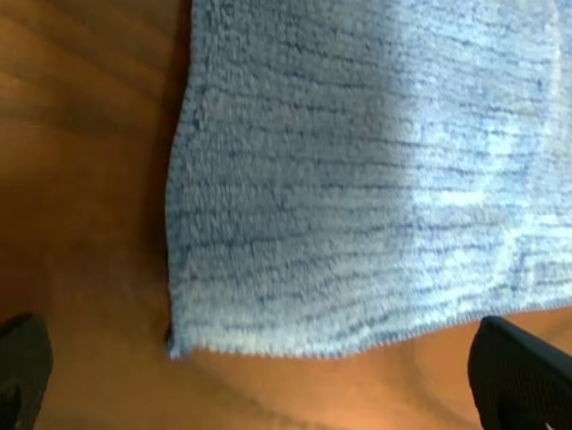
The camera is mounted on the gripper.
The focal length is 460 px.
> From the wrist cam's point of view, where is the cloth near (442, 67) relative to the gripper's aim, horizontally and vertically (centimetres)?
6.5 centimetres right and 3.7 centimetres up.
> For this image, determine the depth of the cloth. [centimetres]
About 15.7 centimetres.
